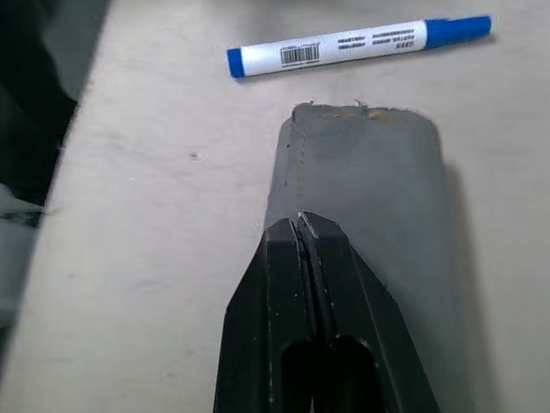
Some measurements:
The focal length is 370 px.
Q: Is the point at <185, 200> more remote from the camera than the point at <326, 154>? Write 1 for yes and 0 for no.
A: 1
Q: Identify the one closer to the camera: the marker near <357, 45> or the point at <229, 317>.
A: The point at <229, 317>.
Q: What depth does the camera see the point at <493, 12> at? (in cm)
A: ~18.8cm.
Q: which one is more distant the point at <370, 195> or the point at <165, 24>
A: The point at <165, 24>.
Q: Looking at this photo, what's the depth of the point at <68, 164>? (in cm)
A: ~15.9cm.
Q: What is the true 3D distance from the marker near <357, 45> to the point at <229, 317>? (in cm)
A: ~15.1cm.
